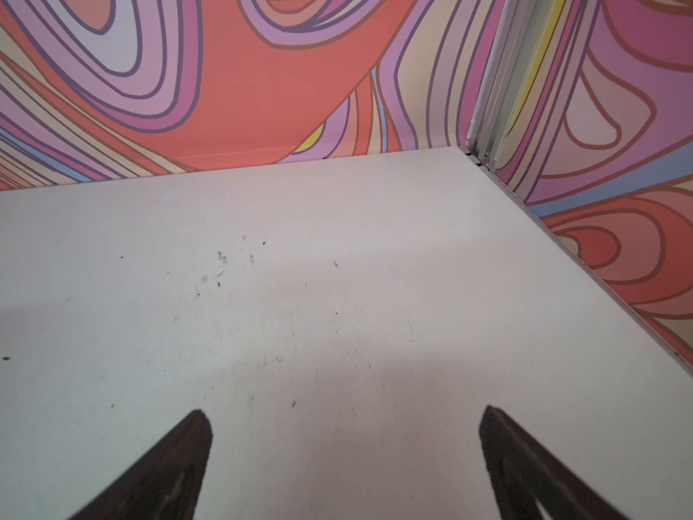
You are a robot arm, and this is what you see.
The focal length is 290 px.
pixel (299, 412) depth estimate - 17.0cm
pixel (516, 468) z distance from camera - 7.7cm
distance camera to pixel (674, 291) - 24.6cm
camera depth of pixel (580, 497) - 6.0cm
pixel (498, 172) depth from viewpoint - 43.9cm
far object pixel (170, 383) vs pixel (545, 290) - pixel (545, 290)
pixel (545, 290) distance from pixel (674, 291) - 11.6cm
